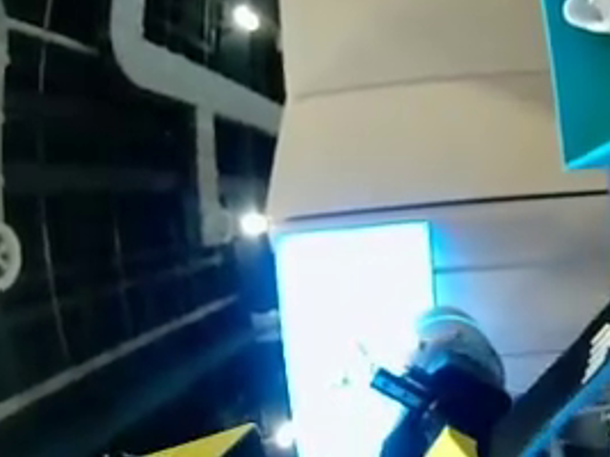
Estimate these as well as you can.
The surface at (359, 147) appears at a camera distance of 2.1 meters.
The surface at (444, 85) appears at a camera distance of 2.2 meters.
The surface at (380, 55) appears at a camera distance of 2.3 meters.
